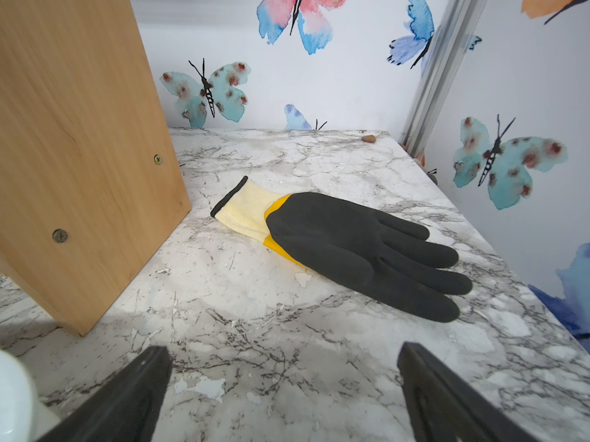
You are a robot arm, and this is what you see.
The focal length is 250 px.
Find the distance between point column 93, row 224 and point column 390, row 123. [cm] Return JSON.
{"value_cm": 49.3}
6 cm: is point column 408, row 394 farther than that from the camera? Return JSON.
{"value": true}
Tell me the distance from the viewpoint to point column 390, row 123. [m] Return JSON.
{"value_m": 0.491}
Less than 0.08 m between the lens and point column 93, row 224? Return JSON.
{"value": false}
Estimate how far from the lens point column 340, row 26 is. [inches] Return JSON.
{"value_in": 15.3}
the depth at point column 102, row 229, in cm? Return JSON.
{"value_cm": 16.8}
